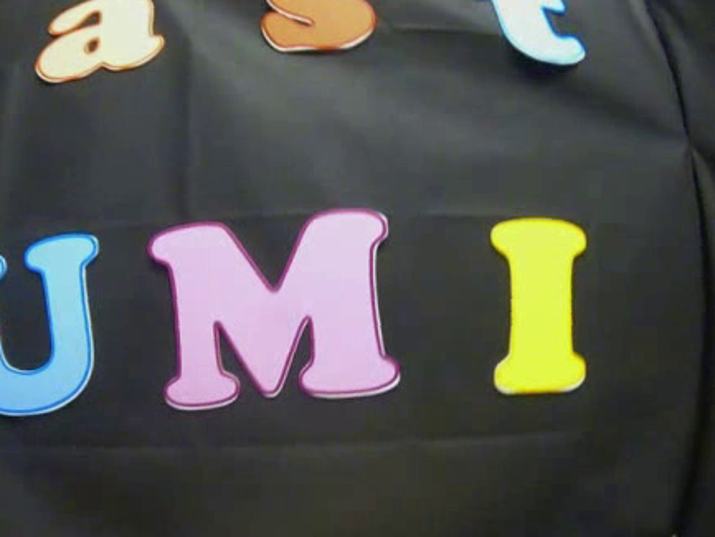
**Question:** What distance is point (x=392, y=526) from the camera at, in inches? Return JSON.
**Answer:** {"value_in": 31.1}

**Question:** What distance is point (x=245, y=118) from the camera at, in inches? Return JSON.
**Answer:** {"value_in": 33.9}

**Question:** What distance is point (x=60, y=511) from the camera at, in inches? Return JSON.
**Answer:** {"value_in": 29.0}

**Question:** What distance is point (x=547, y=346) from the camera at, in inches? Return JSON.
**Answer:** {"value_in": 33.8}

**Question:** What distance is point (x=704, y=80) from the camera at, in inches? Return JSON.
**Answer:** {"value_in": 34.8}

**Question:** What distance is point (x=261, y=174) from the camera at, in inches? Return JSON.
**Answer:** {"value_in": 33.4}

